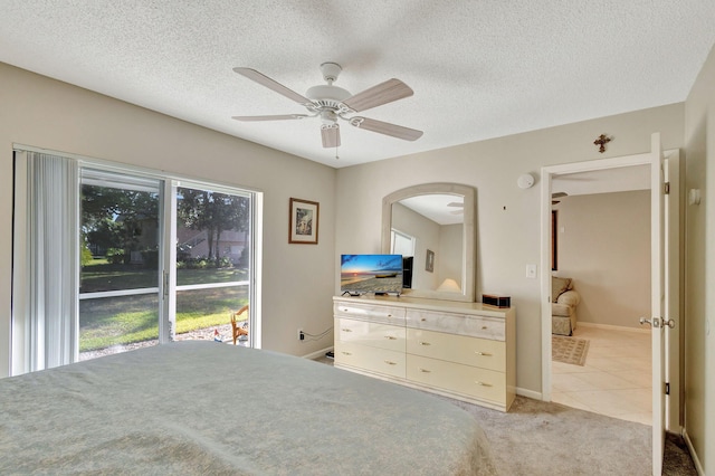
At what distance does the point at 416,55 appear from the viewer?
1923mm

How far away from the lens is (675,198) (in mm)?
2463

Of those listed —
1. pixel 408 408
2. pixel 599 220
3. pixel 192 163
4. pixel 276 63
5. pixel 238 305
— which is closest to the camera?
pixel 408 408

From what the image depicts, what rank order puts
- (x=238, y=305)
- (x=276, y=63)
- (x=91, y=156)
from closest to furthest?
(x=276, y=63) < (x=91, y=156) < (x=238, y=305)

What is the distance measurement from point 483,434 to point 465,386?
190 centimetres

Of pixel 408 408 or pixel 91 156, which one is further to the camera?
pixel 91 156

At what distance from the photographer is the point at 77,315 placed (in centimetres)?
237

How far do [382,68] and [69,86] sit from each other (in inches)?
84.7

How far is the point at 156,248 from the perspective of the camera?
2893 millimetres

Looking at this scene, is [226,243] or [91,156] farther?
[226,243]

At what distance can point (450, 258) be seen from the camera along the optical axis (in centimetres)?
359

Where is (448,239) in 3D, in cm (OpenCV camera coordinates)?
(98, 2, 363)

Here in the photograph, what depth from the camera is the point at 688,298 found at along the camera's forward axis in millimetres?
2363

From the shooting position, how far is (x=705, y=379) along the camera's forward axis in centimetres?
193

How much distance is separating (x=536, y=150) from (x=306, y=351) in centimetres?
333

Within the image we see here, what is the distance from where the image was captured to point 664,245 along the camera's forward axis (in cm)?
223

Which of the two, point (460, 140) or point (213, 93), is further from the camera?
point (460, 140)

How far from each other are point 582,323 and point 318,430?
655cm

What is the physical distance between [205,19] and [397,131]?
1210 mm

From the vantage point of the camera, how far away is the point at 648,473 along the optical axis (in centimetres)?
206

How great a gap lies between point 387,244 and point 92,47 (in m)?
3.06

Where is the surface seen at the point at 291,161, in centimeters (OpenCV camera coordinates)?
(-79, -91, 400)

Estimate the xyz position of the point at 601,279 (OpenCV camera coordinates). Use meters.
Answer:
(4.28, 0.73, 5.93)
